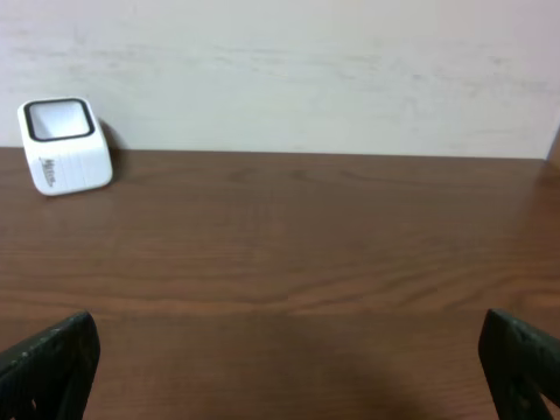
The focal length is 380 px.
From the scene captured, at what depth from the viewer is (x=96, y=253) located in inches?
14.71

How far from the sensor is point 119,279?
34.4 centimetres

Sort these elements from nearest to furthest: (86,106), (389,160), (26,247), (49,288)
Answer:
(49,288) → (26,247) → (86,106) → (389,160)

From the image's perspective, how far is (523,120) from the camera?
2.053ft

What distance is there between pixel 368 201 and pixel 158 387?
1.110 ft

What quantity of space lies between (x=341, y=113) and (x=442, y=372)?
41.9 centimetres

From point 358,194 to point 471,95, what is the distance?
271mm

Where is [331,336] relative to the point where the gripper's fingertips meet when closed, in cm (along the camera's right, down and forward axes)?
(4.0, 6.6, 20.6)

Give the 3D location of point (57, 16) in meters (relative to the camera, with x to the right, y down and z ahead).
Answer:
(-0.292, -0.254, 0.496)

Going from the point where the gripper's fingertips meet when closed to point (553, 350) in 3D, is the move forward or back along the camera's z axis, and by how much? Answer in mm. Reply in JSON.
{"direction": "back", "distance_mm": 23}

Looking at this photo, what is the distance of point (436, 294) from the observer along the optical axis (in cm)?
34.9

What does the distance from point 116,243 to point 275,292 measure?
0.578ft

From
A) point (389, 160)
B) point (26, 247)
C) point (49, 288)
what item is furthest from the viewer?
point (389, 160)

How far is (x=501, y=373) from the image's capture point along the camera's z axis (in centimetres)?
8.7

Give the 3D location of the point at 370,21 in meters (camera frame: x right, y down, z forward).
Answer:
(0.128, -0.267, 0.530)

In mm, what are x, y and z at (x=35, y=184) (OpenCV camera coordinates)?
(-286, -29, 443)

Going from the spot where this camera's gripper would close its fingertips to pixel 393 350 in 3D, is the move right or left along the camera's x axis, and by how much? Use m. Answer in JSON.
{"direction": "right", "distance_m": 0.087}

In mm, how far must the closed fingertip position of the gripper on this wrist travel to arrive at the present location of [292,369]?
196

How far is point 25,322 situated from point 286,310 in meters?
0.206

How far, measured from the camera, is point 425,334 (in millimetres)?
307

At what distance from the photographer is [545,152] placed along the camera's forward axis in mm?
661

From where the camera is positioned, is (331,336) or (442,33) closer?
(331,336)

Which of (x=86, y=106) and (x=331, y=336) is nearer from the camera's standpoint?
(x=331, y=336)

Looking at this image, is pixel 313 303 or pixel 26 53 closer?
pixel 313 303

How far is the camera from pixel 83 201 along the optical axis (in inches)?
17.98

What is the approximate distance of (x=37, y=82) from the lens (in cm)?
53.3

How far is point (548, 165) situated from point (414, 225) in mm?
373
